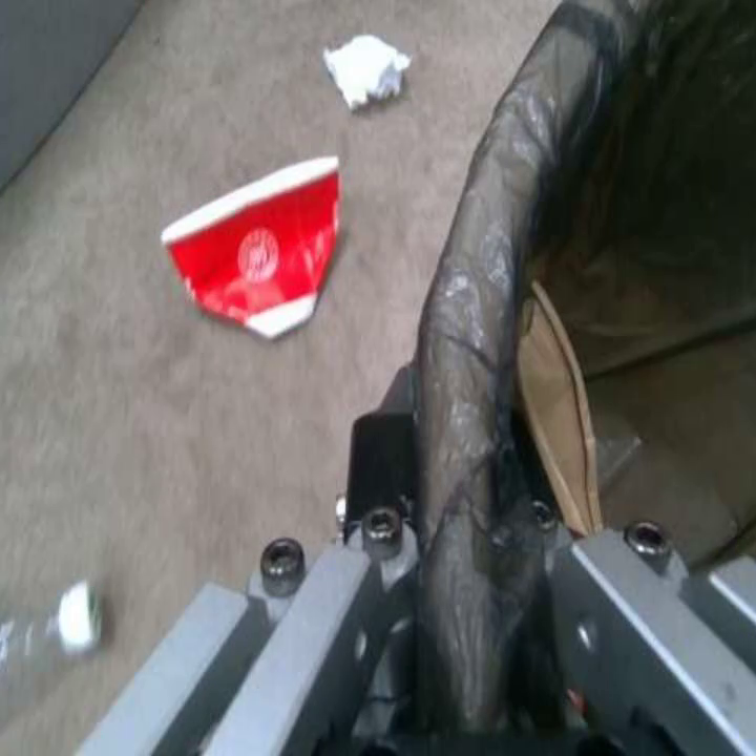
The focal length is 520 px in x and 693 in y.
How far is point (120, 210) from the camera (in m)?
0.57
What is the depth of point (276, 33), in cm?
72.6
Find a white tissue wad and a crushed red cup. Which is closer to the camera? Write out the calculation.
White tissue wad: at (366, 68), depth ~ 66.7 cm
Crushed red cup: at (258, 251), depth ~ 51.0 cm
Compare the depths: 51.0 < 66.7
Closer to the camera: crushed red cup
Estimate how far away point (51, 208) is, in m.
0.55
